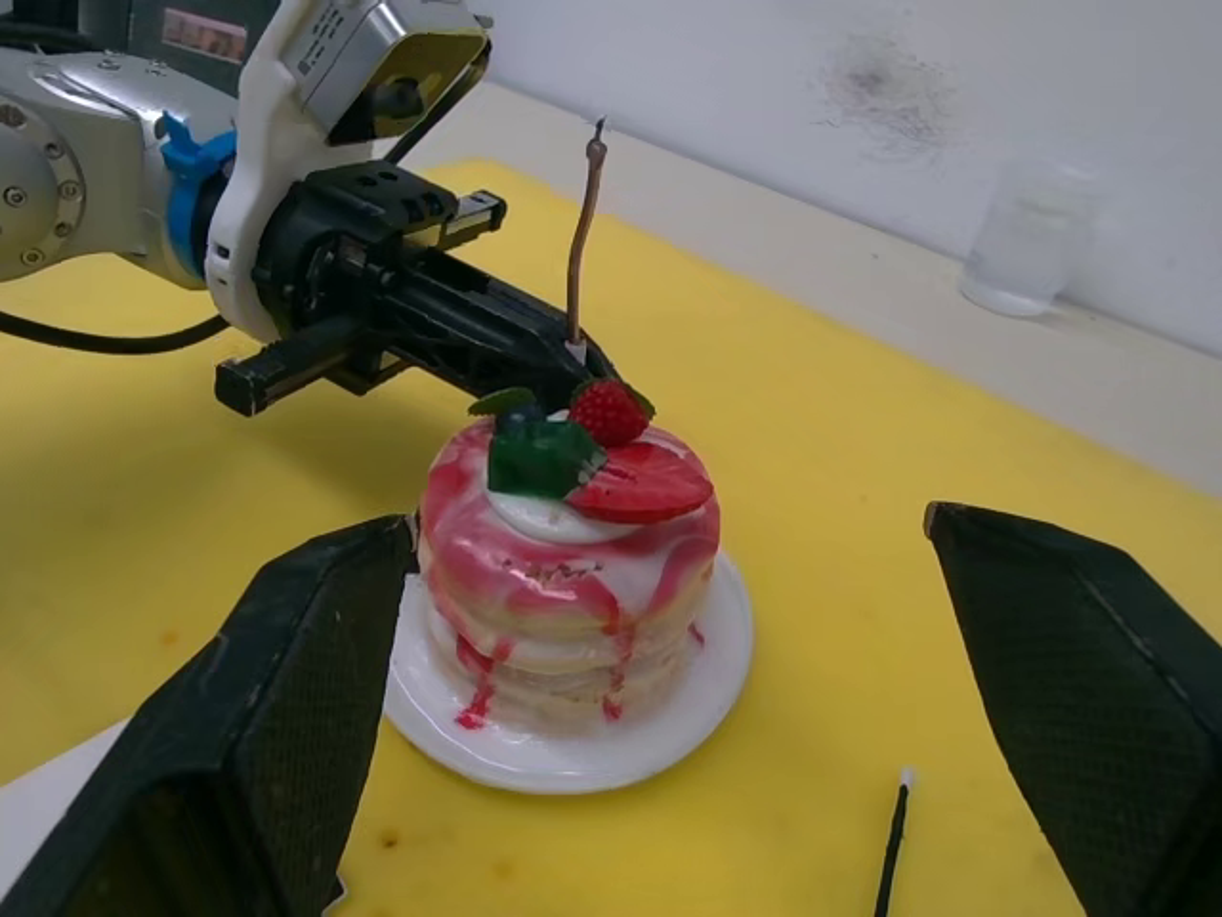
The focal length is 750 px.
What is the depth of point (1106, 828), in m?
0.068
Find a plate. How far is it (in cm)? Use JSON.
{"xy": [499, 755], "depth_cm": 19.6}
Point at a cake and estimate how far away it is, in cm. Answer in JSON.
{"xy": [569, 530], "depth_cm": 17.8}
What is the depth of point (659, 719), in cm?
20.9
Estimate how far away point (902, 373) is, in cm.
41.5
